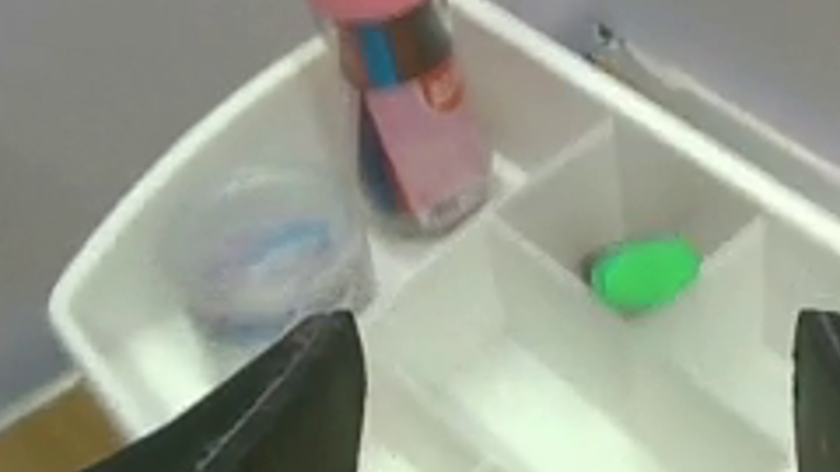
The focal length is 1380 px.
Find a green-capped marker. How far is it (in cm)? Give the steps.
Position in the image: (638, 277)
Opposite edges: (600, 294), (691, 249)
Size in pixels = √((691 - 600)² + (294 - 249)²) = 102 px
True size ≈ 2.6 cm
Depth = focal length × true size / size in pixels = 1380 × 2.6 / 102 = 35.2 cm
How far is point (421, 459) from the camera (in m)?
0.386
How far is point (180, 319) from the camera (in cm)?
44.4
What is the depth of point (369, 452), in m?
0.404
